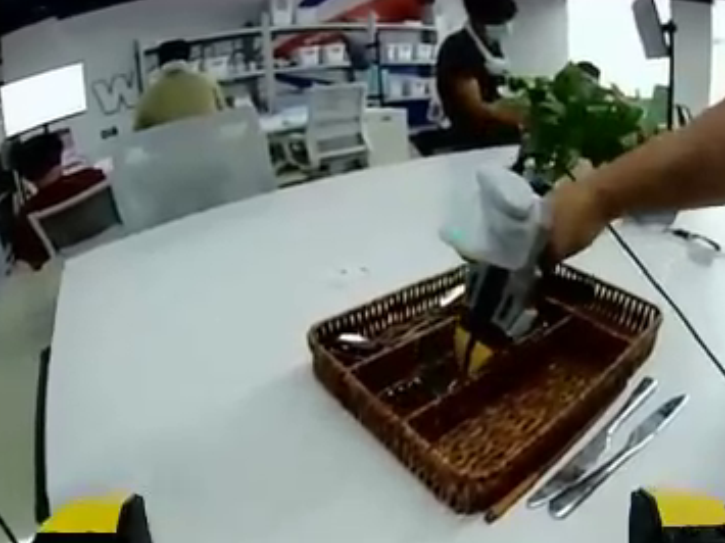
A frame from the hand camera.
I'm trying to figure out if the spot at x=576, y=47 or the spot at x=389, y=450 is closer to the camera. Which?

Closer: the spot at x=389, y=450

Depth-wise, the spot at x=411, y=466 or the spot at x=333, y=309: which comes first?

Going with the spot at x=411, y=466.

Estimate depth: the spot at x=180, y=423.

It's about 39.2 cm away.

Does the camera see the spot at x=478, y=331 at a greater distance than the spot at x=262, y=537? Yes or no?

Yes.

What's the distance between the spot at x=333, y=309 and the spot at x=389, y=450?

Around 25.8 cm, point to point.

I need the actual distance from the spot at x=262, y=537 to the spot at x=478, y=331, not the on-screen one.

Roughly 26.3 cm.

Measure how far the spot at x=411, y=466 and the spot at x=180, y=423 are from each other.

I'd say 23.7 cm.

